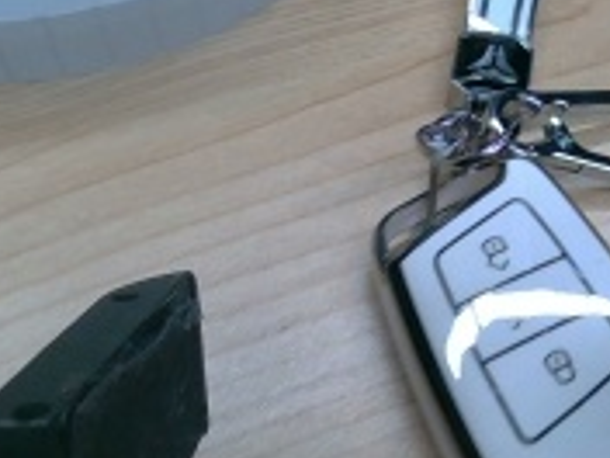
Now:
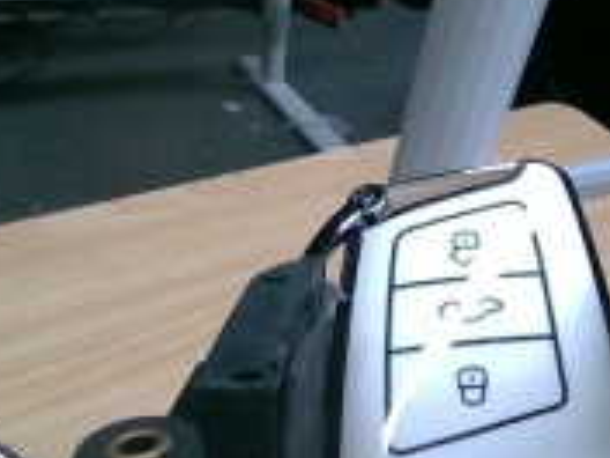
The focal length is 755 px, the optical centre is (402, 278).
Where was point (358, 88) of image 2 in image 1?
out of view
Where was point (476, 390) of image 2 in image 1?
moved
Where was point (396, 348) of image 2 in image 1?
moved
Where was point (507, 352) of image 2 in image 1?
moved
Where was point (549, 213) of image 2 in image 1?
moved
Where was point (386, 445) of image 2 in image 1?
moved
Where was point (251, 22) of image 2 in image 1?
out of view
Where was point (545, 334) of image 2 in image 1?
moved
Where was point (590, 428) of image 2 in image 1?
moved
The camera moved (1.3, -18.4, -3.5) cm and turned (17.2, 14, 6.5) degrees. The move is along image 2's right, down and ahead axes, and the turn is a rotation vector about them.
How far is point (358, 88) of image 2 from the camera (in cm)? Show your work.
In image 1: out of view, so can't triangulate
Estimated depth: about 197.3 cm
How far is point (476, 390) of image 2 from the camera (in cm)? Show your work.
In image 1: it moved, so can't triangulate
Estimated depth: about 9.3 cm
